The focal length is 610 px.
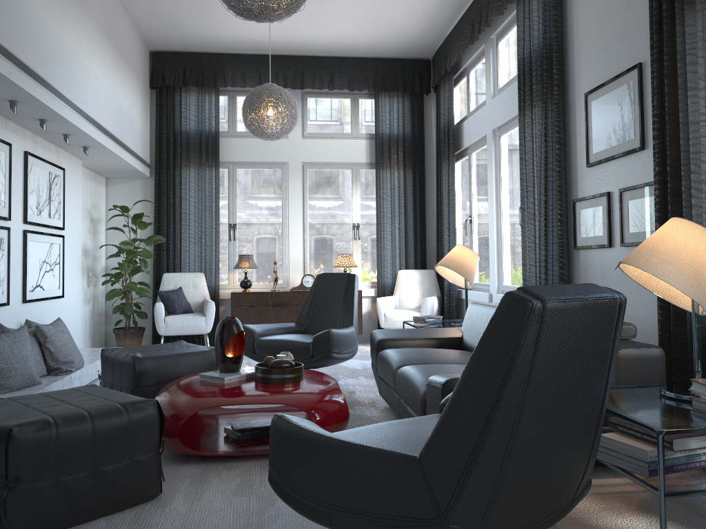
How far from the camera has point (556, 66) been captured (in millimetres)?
4080

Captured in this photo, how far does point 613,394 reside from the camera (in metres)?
2.14

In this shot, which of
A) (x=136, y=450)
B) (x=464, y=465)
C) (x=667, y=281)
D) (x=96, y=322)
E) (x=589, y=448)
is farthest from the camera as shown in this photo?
(x=96, y=322)

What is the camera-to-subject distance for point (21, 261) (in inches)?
170

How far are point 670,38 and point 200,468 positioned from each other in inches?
114

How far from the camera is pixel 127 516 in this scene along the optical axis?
2132 millimetres

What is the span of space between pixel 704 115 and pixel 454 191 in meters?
3.79

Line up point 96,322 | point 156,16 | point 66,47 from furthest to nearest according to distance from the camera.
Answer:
point 96,322, point 156,16, point 66,47

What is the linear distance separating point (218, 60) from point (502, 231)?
3734 mm

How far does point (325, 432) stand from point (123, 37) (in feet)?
16.8

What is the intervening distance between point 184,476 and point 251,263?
4.09 m

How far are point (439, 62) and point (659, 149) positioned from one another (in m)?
4.18

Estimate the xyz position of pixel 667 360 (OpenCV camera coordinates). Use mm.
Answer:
(1463, 561, 2840)

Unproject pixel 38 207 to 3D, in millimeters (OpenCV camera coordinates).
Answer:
(-2359, -243, 4578)

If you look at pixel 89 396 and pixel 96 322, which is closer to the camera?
pixel 89 396

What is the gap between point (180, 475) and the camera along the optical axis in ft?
8.36

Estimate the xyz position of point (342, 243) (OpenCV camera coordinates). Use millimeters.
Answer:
(-125, 40, 7124)

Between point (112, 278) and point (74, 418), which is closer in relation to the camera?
point (74, 418)

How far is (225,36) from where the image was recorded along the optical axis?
21.1 ft

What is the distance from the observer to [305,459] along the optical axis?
62.1 inches

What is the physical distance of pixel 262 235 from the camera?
23.0 feet

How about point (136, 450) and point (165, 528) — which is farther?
point (136, 450)

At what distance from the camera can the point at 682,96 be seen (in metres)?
2.76
